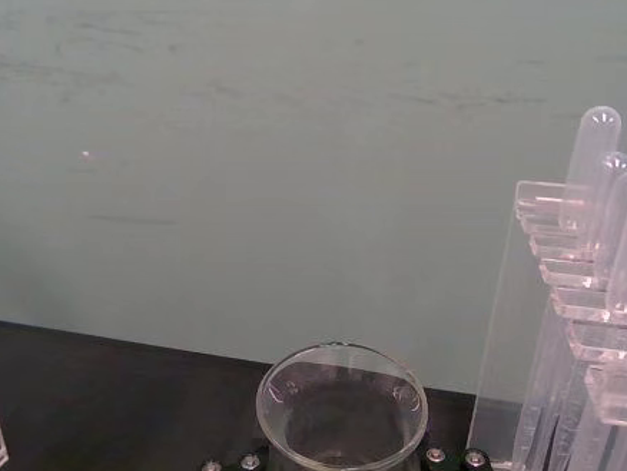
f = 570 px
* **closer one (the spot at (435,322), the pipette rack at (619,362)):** pipette rack at (619,362)
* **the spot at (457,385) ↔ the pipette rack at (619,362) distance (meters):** 0.632
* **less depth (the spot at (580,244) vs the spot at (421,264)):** spot at (580,244)
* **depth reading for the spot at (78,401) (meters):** 0.392
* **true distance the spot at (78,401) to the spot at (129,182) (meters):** 0.377
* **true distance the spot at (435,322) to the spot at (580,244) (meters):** 0.506
